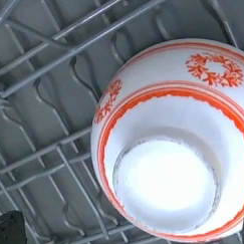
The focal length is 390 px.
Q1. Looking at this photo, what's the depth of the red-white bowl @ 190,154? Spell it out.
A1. sixteen centimetres

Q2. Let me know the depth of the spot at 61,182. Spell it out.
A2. twenty-seven centimetres

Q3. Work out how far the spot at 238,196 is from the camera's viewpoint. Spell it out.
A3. eighteen centimetres

